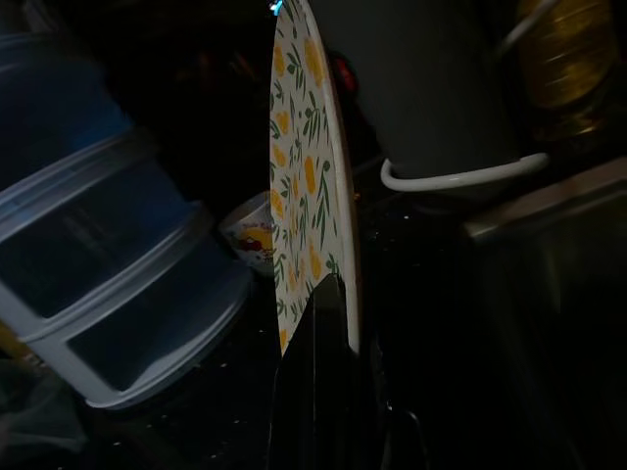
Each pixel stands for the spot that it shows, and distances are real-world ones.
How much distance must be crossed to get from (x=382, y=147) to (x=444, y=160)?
5.9 centimetres

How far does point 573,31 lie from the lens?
0.34m

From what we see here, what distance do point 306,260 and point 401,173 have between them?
0.713ft

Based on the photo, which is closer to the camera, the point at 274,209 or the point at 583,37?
the point at 274,209

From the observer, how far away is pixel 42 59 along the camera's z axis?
1.102 ft

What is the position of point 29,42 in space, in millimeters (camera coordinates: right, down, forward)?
(-233, -149, 327)

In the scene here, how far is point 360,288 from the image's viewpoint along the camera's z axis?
8.1 centimetres

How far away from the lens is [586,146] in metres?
0.34

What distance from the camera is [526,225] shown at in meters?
0.34

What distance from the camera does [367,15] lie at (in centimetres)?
29.4

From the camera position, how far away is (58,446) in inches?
14.62

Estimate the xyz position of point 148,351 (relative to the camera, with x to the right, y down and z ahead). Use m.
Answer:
(-0.171, 0.130, 0.409)

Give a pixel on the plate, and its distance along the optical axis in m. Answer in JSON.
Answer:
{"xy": [309, 196], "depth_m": 0.157}

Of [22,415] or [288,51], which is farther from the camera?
[22,415]

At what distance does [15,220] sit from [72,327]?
104mm

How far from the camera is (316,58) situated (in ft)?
0.33

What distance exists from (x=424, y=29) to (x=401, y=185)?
120 mm

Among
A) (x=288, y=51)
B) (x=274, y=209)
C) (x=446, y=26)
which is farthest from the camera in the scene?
(x=446, y=26)
